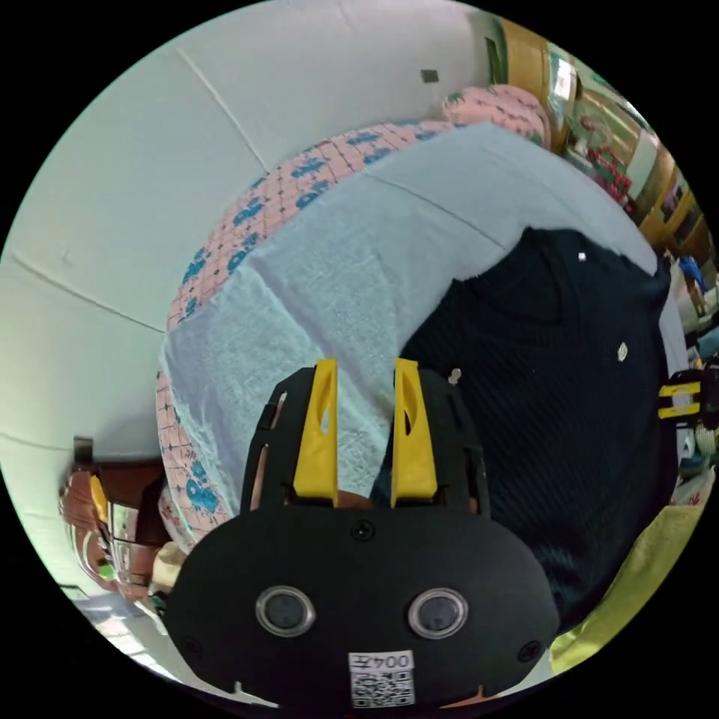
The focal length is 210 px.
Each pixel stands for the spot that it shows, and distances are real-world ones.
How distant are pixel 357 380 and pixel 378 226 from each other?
24.9 cm

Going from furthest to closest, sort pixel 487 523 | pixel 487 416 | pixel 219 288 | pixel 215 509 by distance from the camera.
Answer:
1. pixel 219 288
2. pixel 215 509
3. pixel 487 416
4. pixel 487 523

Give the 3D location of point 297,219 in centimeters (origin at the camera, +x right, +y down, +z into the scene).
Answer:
(-12.6, -28.6, 34.1)

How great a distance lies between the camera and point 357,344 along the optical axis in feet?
0.877

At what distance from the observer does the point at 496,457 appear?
0.197 metres

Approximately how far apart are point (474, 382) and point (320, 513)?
0.224 meters

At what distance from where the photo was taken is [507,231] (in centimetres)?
25.1

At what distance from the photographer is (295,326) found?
0.953 ft

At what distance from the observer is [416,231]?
282 millimetres

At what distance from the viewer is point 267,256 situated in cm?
33.3

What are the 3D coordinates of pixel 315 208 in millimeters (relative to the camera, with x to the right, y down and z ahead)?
(-91, -306, 338)

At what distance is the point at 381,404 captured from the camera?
0.247 m

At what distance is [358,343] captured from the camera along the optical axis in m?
0.267

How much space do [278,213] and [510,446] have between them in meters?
0.574

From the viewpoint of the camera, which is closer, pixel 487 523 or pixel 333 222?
pixel 487 523

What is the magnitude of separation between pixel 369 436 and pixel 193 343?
36.0 centimetres

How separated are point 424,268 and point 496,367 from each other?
0.533 ft

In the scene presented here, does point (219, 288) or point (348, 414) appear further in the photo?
point (219, 288)

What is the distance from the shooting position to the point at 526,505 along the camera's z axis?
0.174 metres

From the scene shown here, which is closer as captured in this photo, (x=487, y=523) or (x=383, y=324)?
(x=487, y=523)

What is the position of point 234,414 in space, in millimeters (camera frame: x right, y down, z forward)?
(-195, 74, 284)

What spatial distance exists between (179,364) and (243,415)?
0.606 feet

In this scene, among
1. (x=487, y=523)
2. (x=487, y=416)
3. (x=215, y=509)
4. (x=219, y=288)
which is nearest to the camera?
(x=487, y=523)
